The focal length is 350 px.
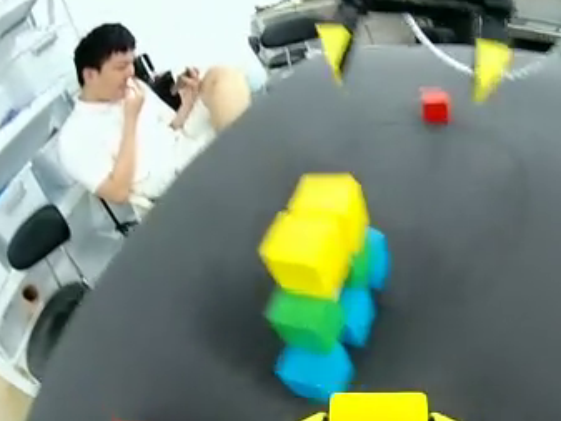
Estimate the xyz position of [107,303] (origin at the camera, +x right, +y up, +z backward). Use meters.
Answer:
(-0.204, -0.091, -0.359)

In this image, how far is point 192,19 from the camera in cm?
214.6

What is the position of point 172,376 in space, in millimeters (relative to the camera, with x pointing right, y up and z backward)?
(-95, -126, -254)

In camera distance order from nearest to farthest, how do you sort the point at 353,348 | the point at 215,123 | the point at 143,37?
the point at 353,348
the point at 215,123
the point at 143,37

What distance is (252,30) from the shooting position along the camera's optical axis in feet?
8.55

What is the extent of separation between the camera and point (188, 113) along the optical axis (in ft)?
4.25

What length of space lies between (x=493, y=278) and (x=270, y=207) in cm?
22.6

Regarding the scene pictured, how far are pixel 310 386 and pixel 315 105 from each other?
0.43 m

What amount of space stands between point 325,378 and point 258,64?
251.1 centimetres

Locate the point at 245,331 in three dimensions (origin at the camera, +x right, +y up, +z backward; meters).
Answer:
(-0.030, -0.091, -0.260)

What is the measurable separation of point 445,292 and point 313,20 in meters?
1.58

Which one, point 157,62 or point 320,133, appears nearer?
point 320,133

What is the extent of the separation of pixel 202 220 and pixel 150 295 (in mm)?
102

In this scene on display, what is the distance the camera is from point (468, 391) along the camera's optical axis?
163 mm

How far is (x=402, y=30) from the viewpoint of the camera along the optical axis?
2521 millimetres

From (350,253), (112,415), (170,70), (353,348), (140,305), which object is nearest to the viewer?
(350,253)

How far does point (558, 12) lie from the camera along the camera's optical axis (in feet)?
5.59

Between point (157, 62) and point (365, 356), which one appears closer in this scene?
point (365, 356)

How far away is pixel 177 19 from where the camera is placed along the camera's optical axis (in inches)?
80.92

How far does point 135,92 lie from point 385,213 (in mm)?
1156

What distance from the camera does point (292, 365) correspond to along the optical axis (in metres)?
0.19

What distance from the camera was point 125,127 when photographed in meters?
1.15

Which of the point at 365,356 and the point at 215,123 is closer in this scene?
the point at 365,356
